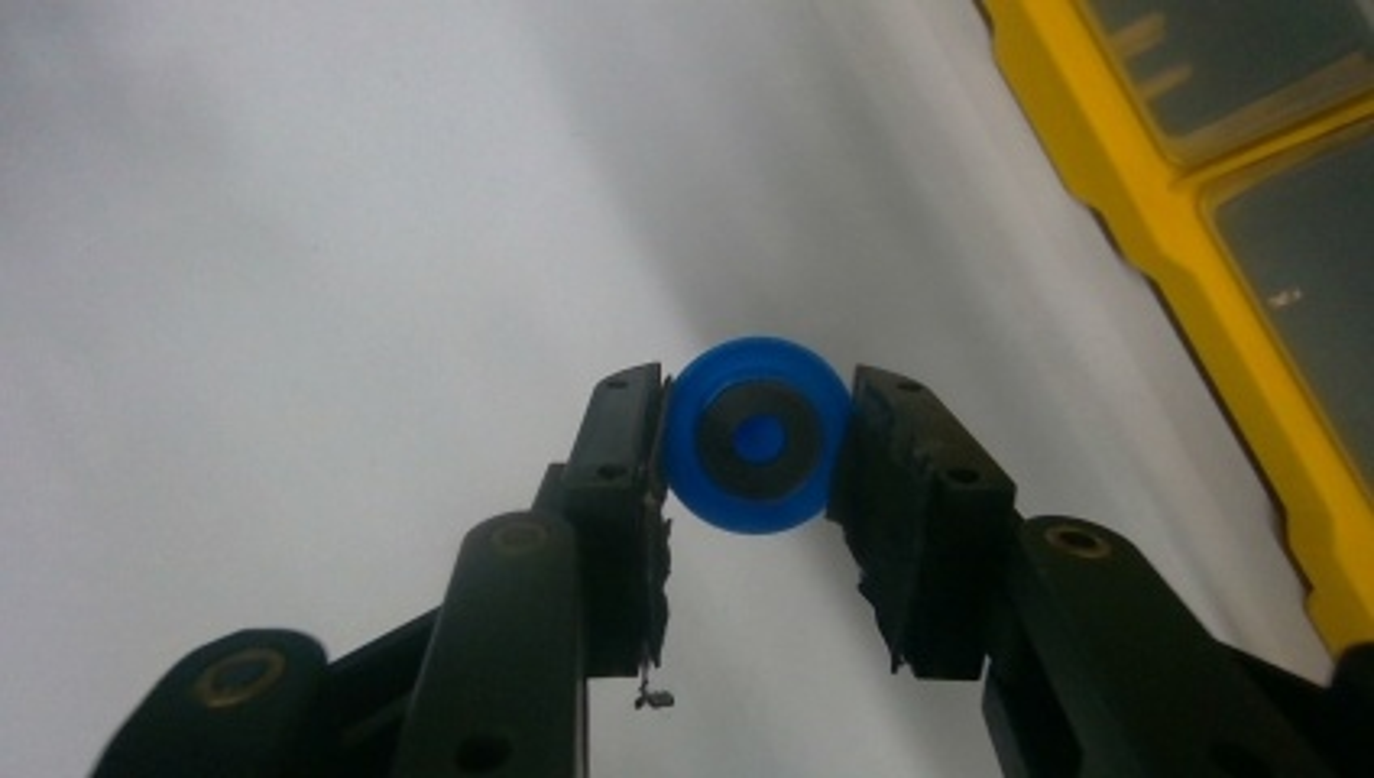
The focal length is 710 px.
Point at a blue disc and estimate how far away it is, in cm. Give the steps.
Pixel: (759, 397)
Edges: (730, 530), (774, 338)
Size in pixels = sqrt((774 - 730)^2 + (530 - 338)^2) = 197 px
Real size: about 2.5 cm
Depth = focal length * real size / size in pixels = 710 * 2.5 / 197 = 9.0 cm
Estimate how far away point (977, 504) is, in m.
0.070
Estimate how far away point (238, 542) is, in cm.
20.1
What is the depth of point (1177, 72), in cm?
17.0
